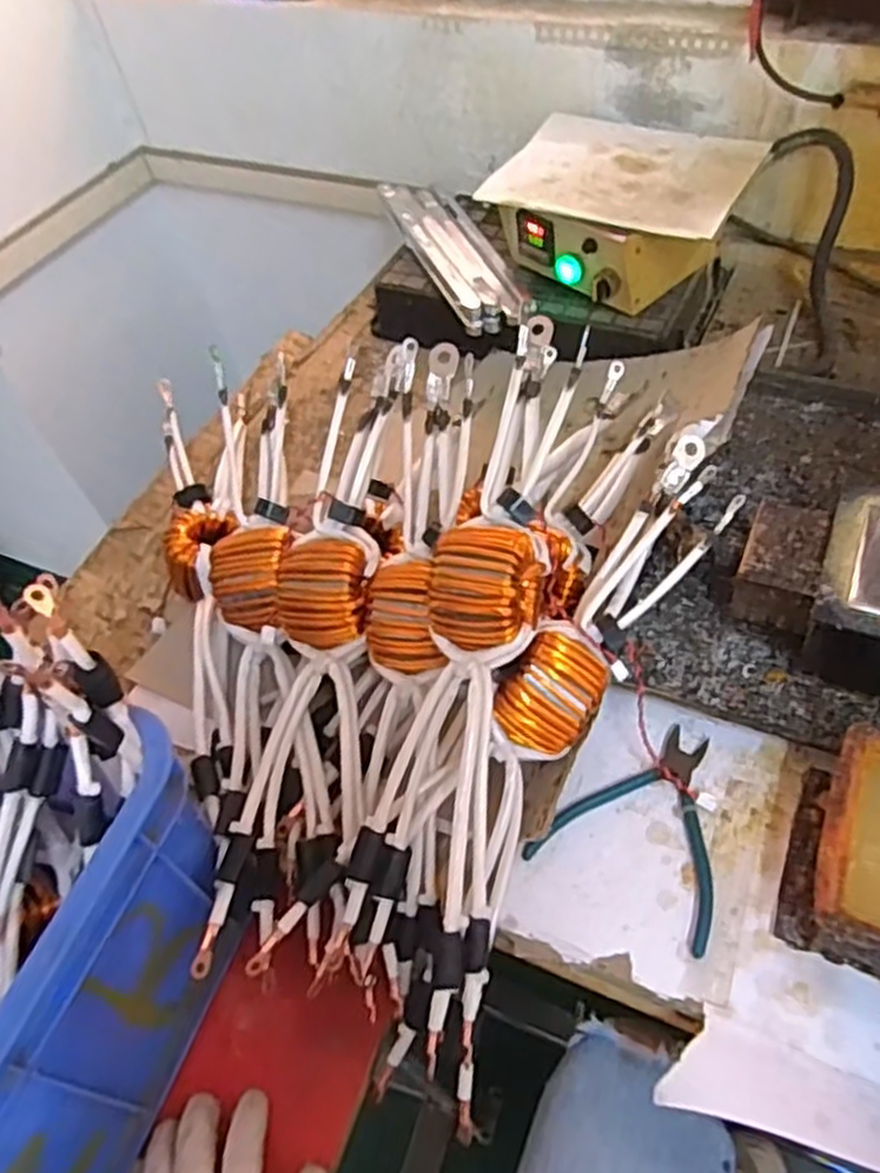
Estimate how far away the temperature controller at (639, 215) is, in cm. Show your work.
Opposite edges: (505, 160), (713, 260)
True size across the line of sight ≈ 24.4 cm
Apparent size = √((713 - 505)² + (260 - 160)²) = 231 px
Focal length ≈ 830 px
Depth = focal length · true size / apparent size = 830 · 24.4 / 231 = 87.7 cm
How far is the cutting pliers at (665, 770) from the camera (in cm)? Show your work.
Opposite edges: (702, 741), (702, 958)
True size across the line of sight ≈ 14.7 cm
Apparent size = 958 - 741 = 217 px
Depth = focal length · true size / apparent size = 830 · 14.7 / 217 = 56.2 cm
